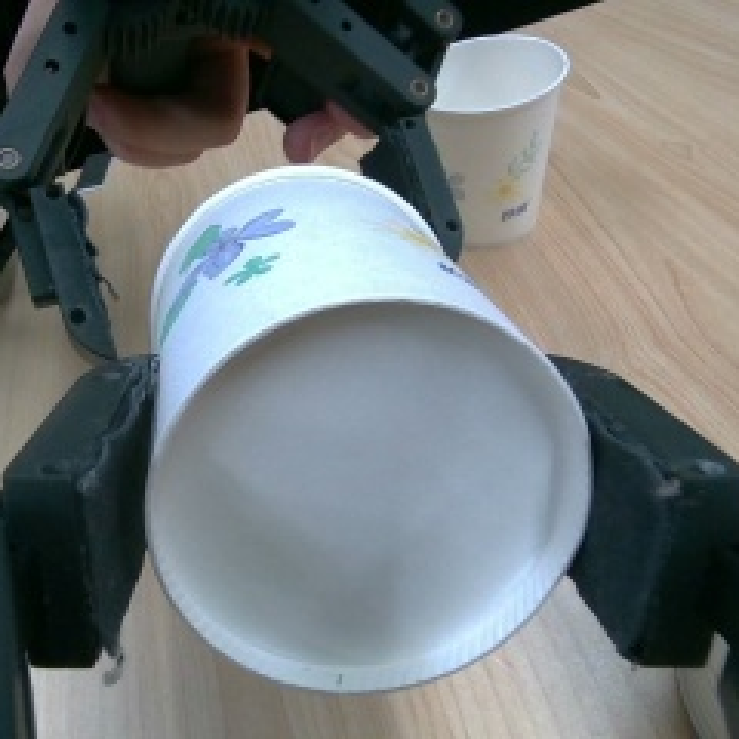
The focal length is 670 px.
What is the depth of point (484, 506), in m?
0.081
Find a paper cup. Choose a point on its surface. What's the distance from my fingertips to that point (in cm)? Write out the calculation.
Where the fingertips would meet: at (340, 420), depth ≈ 11.2 cm
Paper cup: at (367, 497), depth ≈ 8.0 cm
Ahead = object depth − fingertip depth = 8.0 − 11.2 = -3.2 cm
Right of the fingertips ≈ 0.1 cm
Down from the fingertips ≈ 0.7 cm
Straight-line distance = √(ahead² + right² + down²) = √((-3.2)² + 0.1² + 0.7²) = 3.3 cm
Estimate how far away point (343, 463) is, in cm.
7.9
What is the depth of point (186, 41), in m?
0.199
